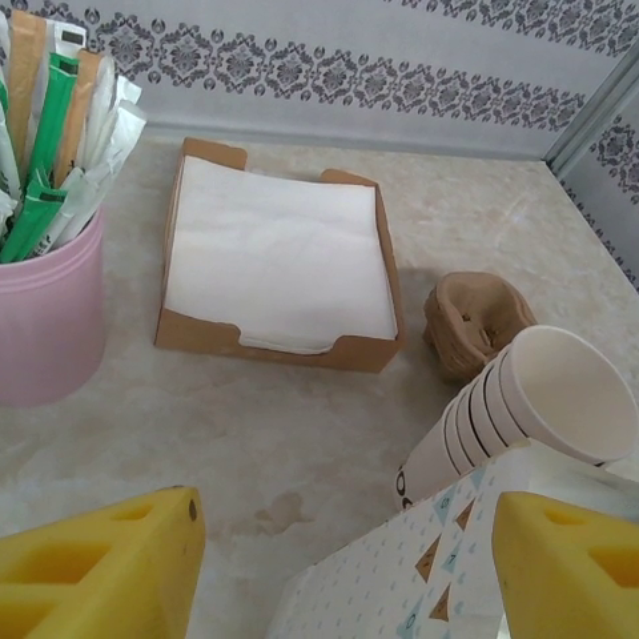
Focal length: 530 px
The remaining forward travel before the fingers are even with the brown cardboard box at (177, 332) is 29.9 cm.
The sideways correction needed to align the end effector with the brown cardboard box at (177, 332) is 13.6 cm to the left.
